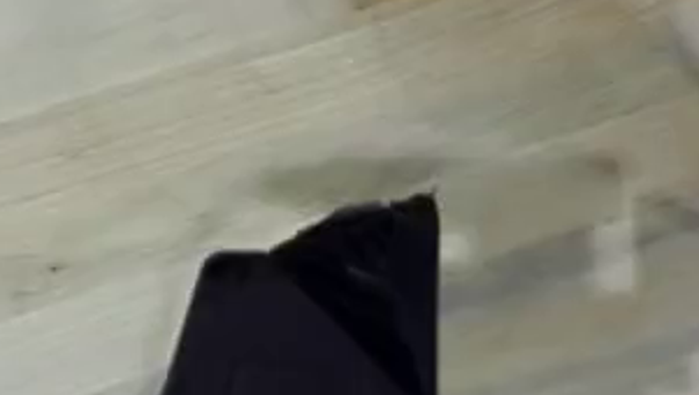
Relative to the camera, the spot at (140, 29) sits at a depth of 42.7 centimeters.
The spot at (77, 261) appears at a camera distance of 42.7 centimeters.
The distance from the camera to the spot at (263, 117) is 42.2 centimeters.
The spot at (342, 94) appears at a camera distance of 41.9 centimeters.
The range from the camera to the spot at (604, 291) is 40.8 centimeters.
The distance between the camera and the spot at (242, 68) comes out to 42.3 centimeters.
